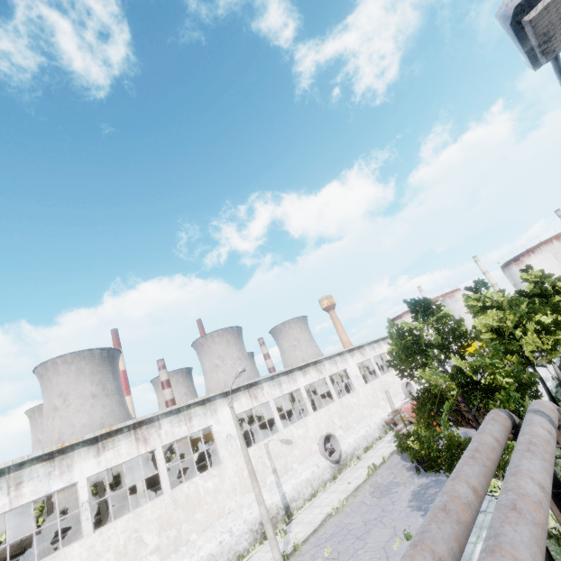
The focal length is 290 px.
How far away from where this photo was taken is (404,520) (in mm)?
14838

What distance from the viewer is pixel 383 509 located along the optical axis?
55.1 feet

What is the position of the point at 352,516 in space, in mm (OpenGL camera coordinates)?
(4384, -14380, -17490)

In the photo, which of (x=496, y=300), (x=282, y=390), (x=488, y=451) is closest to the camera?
(x=488, y=451)

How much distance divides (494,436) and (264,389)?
20555 millimetres

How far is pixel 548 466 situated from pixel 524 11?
263 inches

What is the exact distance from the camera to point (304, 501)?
22.3m

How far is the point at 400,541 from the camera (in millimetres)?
13233

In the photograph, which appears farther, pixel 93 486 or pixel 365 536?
pixel 93 486

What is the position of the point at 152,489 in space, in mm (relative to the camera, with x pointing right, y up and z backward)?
(-13429, -21913, -30147)

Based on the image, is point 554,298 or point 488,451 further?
point 554,298

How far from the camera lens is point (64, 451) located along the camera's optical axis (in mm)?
15615

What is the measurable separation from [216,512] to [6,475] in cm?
1153

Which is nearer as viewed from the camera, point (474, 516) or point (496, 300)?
point (474, 516)

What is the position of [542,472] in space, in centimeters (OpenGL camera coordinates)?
(440, -321, -482)

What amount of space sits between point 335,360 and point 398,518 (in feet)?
59.9

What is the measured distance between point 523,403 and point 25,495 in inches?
860

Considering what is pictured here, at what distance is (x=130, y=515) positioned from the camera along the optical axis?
15.9 m

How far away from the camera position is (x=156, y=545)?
15.9 metres

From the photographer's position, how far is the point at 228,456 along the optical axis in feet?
67.6

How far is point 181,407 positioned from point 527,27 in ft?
75.4

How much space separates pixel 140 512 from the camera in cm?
1618

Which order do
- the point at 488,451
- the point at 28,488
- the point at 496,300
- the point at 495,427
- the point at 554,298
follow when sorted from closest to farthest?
1. the point at 488,451
2. the point at 495,427
3. the point at 28,488
4. the point at 496,300
5. the point at 554,298
